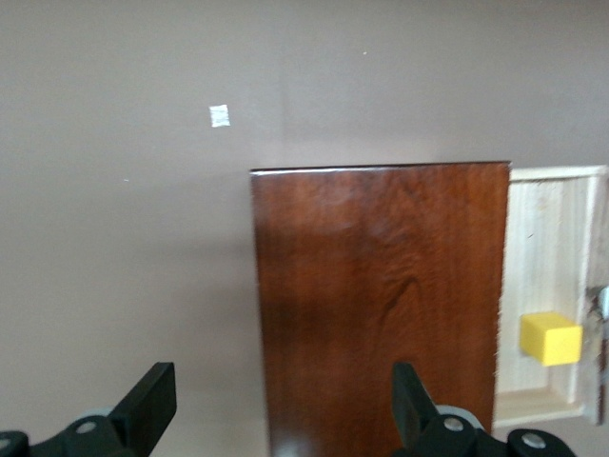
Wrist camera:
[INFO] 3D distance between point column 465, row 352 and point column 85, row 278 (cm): 53.8
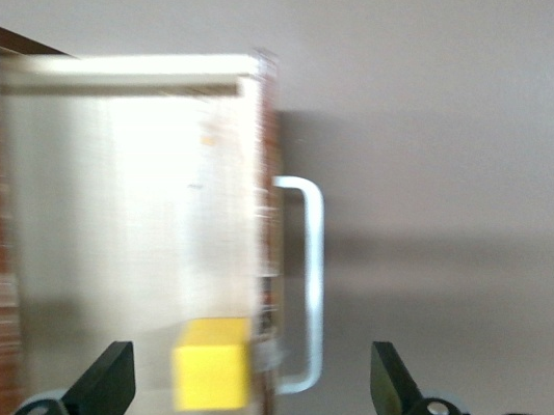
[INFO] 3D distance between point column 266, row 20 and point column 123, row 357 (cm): 35.7
